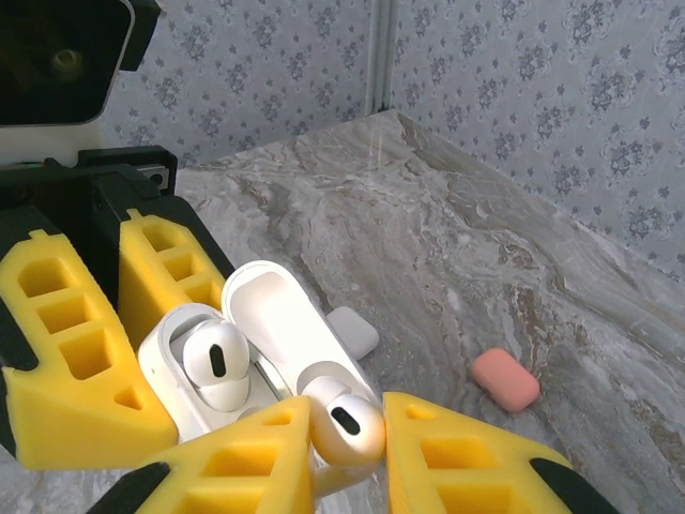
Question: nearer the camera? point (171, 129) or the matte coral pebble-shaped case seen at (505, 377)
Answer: The matte coral pebble-shaped case seen at (505, 377) sits closer.

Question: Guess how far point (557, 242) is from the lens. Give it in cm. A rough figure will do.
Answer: That's 55 cm.

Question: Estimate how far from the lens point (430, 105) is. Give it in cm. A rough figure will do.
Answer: About 78 cm.

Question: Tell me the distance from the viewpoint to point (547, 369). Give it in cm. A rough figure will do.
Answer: 41 cm from the camera.

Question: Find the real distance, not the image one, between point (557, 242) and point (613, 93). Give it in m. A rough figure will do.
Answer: It's about 0.19 m.

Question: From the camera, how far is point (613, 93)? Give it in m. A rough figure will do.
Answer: The camera is 0.51 m from point (613, 93).

